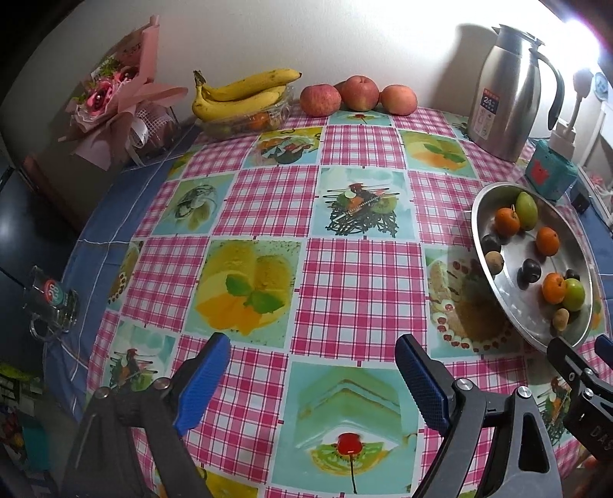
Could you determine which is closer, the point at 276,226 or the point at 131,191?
the point at 276,226

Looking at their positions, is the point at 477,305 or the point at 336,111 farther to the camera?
the point at 336,111

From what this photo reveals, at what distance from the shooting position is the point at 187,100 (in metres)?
0.418

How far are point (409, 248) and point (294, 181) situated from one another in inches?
6.81

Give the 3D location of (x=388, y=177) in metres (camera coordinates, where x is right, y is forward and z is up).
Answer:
(0.105, 0.287, 0.124)

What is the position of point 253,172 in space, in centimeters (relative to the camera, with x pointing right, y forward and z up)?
(-8.5, 32.4, 14.5)

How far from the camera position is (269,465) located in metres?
0.145

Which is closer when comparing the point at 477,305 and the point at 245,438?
the point at 245,438

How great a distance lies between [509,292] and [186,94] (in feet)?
1.958

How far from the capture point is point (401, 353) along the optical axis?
0.101 metres

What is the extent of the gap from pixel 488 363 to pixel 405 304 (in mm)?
109

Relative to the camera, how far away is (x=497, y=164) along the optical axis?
284 mm

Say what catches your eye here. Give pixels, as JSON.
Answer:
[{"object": "glass mug", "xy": [50, 303]}, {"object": "pink bouquet", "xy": [115, 100]}]

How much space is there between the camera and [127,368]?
20.2 centimetres

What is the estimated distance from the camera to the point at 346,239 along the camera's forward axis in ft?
0.817

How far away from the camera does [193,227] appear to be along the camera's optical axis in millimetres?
290

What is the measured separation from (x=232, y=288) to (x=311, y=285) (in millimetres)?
84

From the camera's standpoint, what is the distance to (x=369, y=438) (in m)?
0.151
